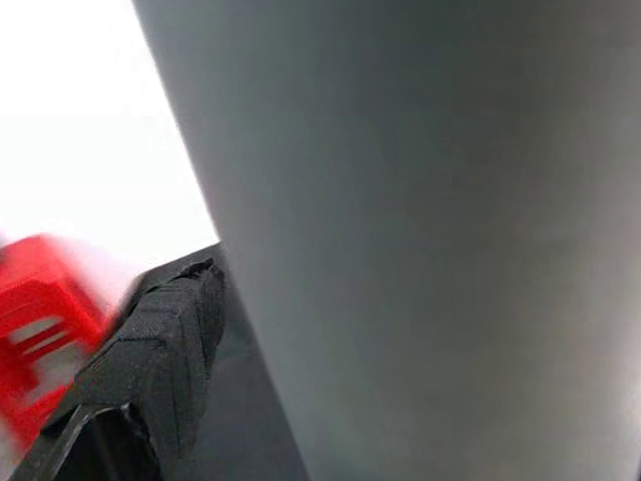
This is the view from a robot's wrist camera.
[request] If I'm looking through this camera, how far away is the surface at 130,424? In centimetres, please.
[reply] The surface at 130,424 sits about 6.1 cm away.
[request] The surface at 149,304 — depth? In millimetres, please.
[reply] About 80 mm from the camera.
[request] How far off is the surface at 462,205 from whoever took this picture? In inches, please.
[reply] About 2.0 in.
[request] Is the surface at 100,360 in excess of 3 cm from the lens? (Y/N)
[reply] Y.
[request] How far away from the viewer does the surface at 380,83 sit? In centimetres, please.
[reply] About 4.6 cm.
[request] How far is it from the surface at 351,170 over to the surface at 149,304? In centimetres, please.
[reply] Close to 4.9 cm.
